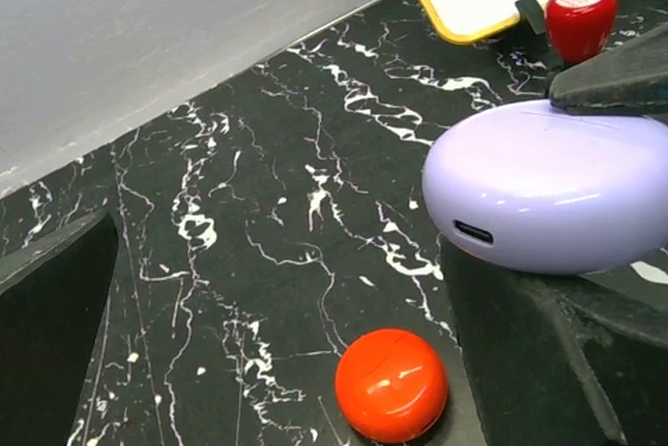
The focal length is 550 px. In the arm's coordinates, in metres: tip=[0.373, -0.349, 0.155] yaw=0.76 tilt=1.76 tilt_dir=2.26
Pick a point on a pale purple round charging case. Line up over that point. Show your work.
Pale purple round charging case: pixel (535, 188)
Where the gripper would land: (377, 440)
Error right in the picture: about 0.058 m
Error up in the picture: about -0.033 m, ignoring height (the point only appears above the landing spot because of the viewpoint)
Picture right, in the arm's axes = (cos(yaw), sin(yaw)) = (cos(0.76), sin(0.76)) = (0.725, 0.689)
Picture up, in the arm's axes = (-sin(yaw), cos(yaw)) = (-0.689, 0.725)
Move = error right * picture right + error up * picture up = 0.058 * (0.725, 0.689) + (-0.033) * (-0.689, 0.725) = (0.065, 0.016) m
New position = tip + move = (0.373, -0.349) + (0.065, 0.016) = (0.438, -0.333) m
Distance to move = sqrt(0.065^2 + 0.016^2) = 0.067 m
Lined up already (within 0.02 m)? 0.067 >= 0.02, so no
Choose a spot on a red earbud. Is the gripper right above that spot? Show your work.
Red earbud: pixel (579, 11)
Where the gripper would land: (377, 440)
Error right in the picture: about 0.149 m
Error up in the picture: about 0.176 m
Picture right, in the arm's axes = (cos(yaw), sin(yaw)) = (cos(0.76), sin(0.76)) = (0.725, 0.689)
Picture up, in the arm's axes = (-sin(yaw), cos(yaw)) = (-0.689, 0.725)
Move = error right * picture right + error up * picture up = 0.149 * (0.725, 0.689) + 0.176 * (-0.689, 0.725) = (-0.013, 0.230) m
New position = tip + move = (0.373, -0.349) + (-0.013, 0.230) = (0.360, -0.119) m
Distance to move = sqrt((-0.013)^2 + 0.230^2) = 0.230 m
Lined up (within 0.02 m)? 0.230 >= 0.02, so no
